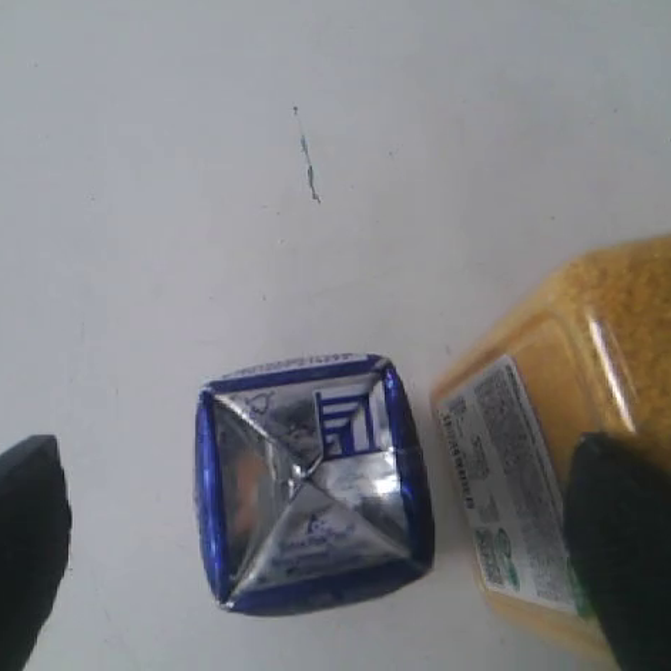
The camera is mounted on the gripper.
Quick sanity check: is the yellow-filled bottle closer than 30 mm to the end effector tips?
No
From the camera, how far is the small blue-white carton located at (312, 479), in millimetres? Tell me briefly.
147 mm or so.
